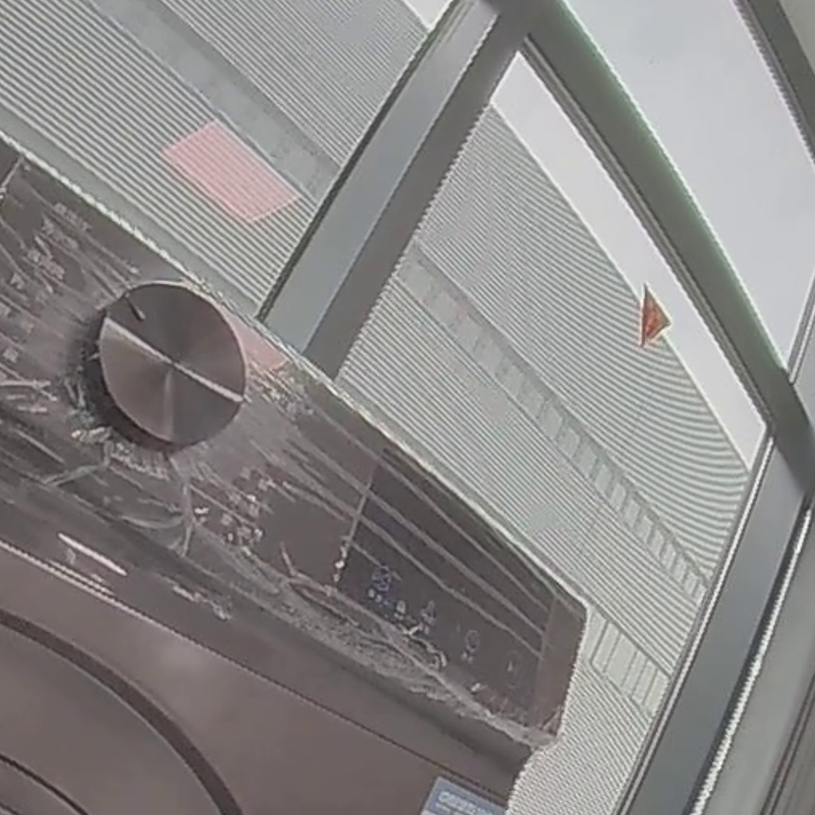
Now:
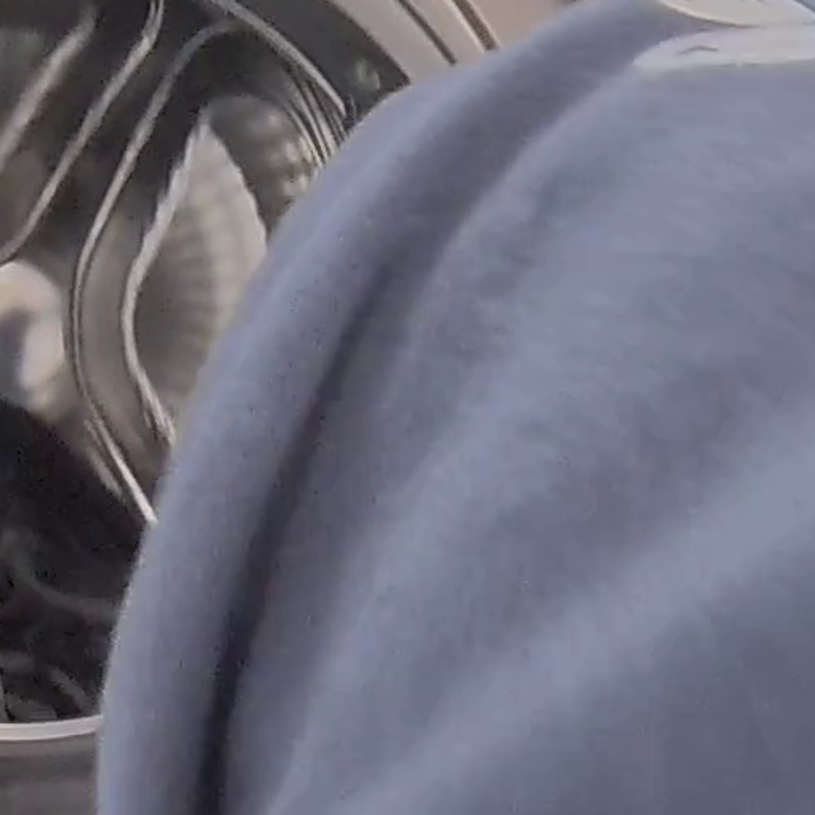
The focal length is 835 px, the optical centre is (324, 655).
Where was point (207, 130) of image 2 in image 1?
out of view
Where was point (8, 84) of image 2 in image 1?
out of view
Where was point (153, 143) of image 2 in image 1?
out of view
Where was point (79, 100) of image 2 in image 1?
out of view
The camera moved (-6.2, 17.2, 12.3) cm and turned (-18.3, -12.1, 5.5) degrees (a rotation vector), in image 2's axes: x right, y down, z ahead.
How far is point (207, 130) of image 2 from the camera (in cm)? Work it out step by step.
Match in image 1: out of view, so can't triangulate
Estimated depth ≈ 46.2 cm
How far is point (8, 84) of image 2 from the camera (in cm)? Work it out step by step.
Match in image 1: out of view, so can't triangulate
Estimated depth ≈ 38.8 cm
